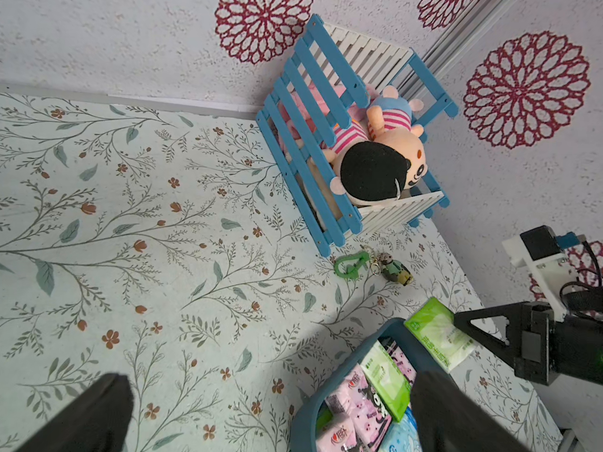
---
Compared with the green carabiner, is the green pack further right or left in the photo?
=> Right.
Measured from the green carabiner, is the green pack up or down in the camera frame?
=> Down.
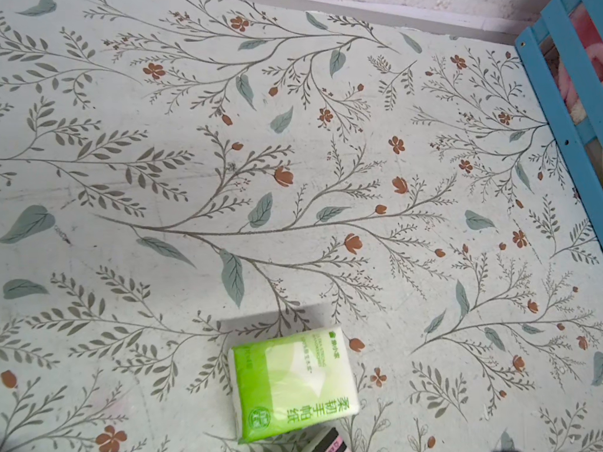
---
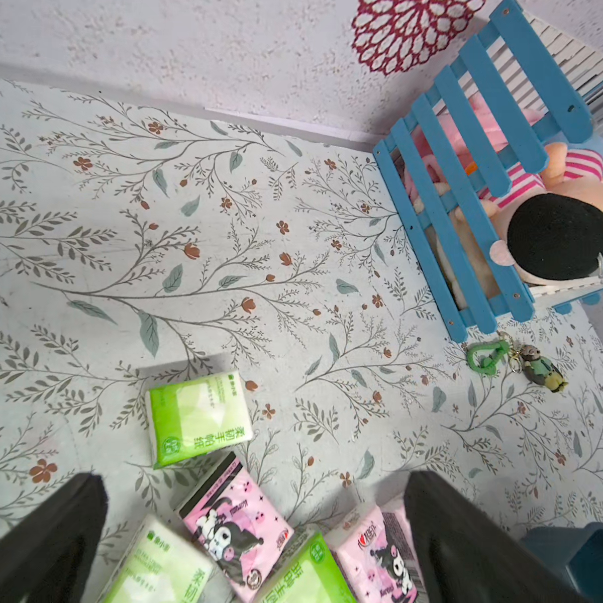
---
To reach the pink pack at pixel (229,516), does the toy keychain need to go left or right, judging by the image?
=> Left.
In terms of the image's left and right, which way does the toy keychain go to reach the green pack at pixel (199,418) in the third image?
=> Left.
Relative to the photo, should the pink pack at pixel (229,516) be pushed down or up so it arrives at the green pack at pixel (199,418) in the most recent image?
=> Up.
